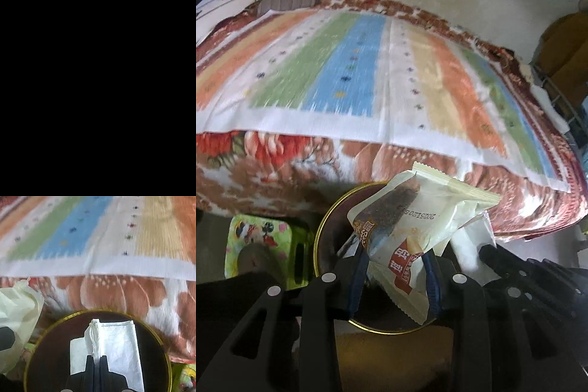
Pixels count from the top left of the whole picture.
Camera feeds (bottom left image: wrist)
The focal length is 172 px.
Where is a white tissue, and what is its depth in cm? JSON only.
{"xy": [113, 349], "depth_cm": 13.3}
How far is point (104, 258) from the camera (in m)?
0.293
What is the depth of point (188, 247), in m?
0.270
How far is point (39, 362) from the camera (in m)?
0.296
